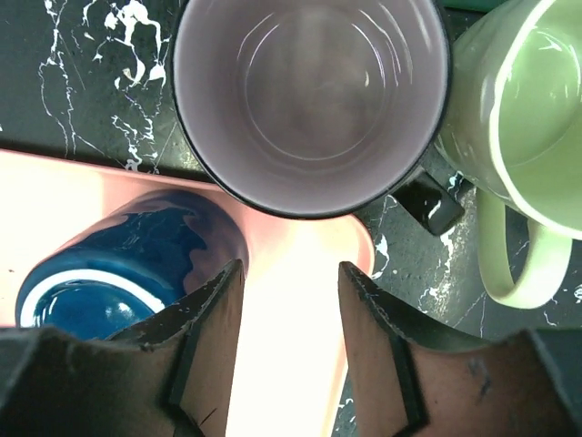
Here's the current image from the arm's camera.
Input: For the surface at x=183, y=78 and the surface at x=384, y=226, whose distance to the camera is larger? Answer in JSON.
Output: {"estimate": "surface at x=384, y=226"}
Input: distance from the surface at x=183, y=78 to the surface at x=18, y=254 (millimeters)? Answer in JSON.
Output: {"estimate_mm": 202}
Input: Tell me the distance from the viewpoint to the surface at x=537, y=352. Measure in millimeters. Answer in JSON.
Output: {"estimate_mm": 33}
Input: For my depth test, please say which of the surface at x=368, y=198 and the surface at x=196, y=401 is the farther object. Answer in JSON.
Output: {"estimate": "surface at x=368, y=198"}
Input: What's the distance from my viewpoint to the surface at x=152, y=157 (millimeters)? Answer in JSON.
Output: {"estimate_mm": 209}
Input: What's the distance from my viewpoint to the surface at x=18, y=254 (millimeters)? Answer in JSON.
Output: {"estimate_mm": 233}
